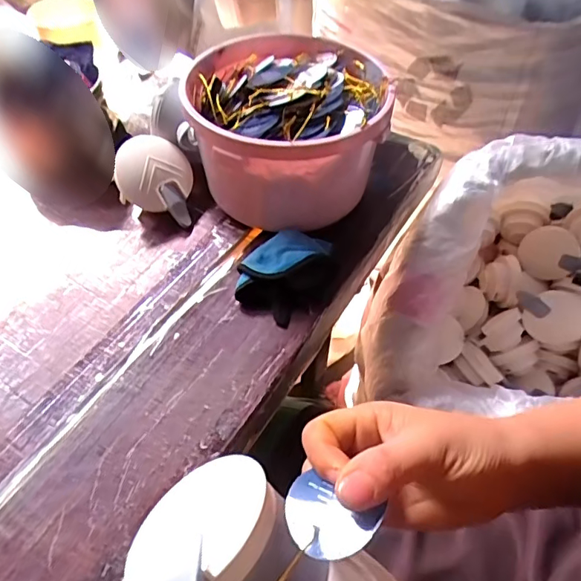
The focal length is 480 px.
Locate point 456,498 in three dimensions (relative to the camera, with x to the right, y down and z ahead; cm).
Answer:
(8.9, 11.1, 25.6)

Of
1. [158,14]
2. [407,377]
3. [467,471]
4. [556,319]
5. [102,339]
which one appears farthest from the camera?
[158,14]

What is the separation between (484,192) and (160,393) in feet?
1.429

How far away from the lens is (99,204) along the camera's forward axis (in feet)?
1.917

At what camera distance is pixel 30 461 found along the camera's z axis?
39.4 cm

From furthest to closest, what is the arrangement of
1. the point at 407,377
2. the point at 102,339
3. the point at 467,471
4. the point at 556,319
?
1. the point at 556,319
2. the point at 407,377
3. the point at 102,339
4. the point at 467,471

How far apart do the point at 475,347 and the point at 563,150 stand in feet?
1.037

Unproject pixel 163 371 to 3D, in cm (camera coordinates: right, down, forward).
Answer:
(-11.8, 7.6, 44.8)

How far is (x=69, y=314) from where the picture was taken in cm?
48.7

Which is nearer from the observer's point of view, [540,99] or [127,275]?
[127,275]

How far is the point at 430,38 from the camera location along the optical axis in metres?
0.788

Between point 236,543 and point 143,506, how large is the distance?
172 mm

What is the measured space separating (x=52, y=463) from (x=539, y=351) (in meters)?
0.711

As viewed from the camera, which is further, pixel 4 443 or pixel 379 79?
pixel 379 79

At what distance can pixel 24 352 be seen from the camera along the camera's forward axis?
458 mm

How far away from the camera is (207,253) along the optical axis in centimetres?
54.0

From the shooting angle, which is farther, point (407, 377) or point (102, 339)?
point (407, 377)

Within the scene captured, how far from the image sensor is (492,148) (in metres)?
0.606

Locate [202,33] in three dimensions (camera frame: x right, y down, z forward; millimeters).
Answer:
(-306, -893, 1671)

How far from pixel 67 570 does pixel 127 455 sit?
87mm

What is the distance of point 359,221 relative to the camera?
0.553 m

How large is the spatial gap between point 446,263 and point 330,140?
23.8 centimetres

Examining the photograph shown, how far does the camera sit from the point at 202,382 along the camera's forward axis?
442 mm
